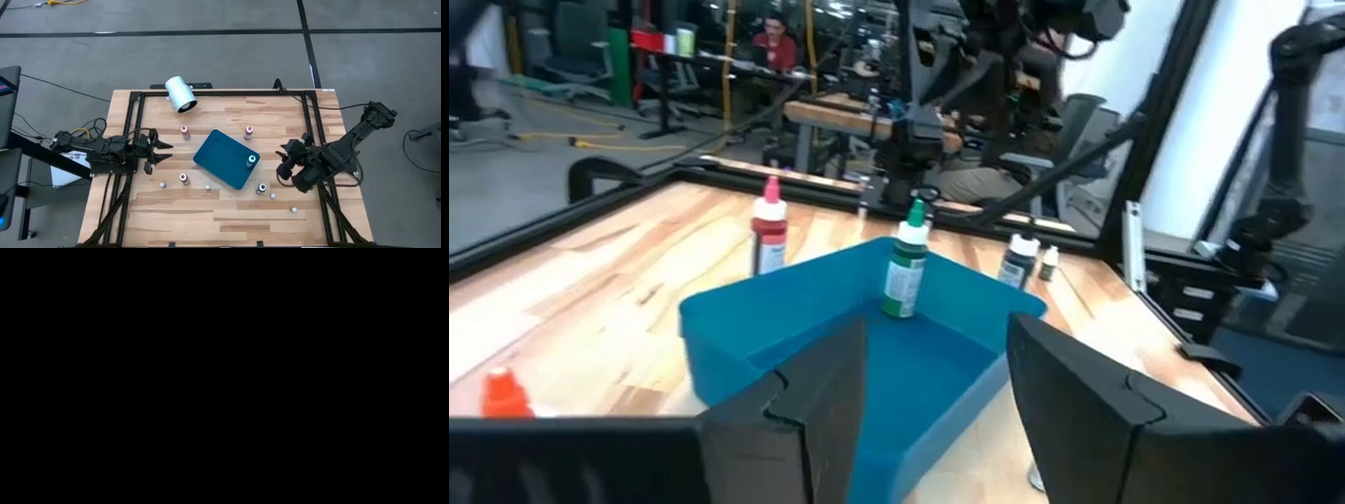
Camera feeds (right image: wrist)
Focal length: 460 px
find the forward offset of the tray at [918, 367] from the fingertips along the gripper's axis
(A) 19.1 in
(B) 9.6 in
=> (B)
